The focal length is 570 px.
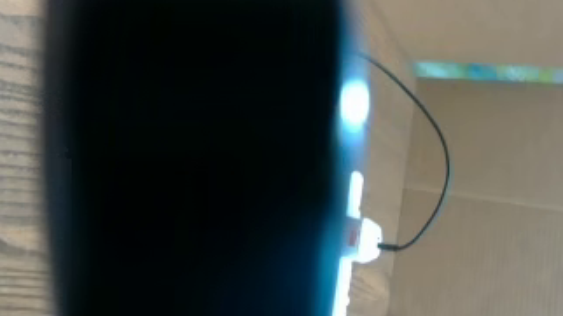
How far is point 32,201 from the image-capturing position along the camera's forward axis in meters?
0.291

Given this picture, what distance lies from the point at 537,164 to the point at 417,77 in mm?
248

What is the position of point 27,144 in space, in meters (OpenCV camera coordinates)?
(-0.134, -0.007, 0.283)

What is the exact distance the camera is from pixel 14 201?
0.280 metres

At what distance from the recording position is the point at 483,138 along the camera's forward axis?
1078 millimetres

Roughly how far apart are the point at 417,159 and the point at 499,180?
0.450 feet

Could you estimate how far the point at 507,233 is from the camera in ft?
3.402

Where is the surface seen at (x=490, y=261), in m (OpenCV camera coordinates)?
(0.336, 0.166, 1.037)

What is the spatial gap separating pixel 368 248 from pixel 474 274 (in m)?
0.409

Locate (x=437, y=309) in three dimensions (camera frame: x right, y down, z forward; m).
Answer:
(0.255, 0.253, 1.052)

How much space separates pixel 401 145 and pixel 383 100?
15.6 cm

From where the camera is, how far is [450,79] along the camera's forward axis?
44.09 inches

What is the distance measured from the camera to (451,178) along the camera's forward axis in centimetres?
108.4

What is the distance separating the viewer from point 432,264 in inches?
41.97

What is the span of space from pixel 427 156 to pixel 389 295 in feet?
0.851

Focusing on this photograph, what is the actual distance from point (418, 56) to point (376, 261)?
1.199 ft

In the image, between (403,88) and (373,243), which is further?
(403,88)

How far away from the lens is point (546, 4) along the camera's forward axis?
2.558ft

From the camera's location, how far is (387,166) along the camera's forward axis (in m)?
0.986

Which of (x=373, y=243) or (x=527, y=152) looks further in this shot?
(x=527, y=152)
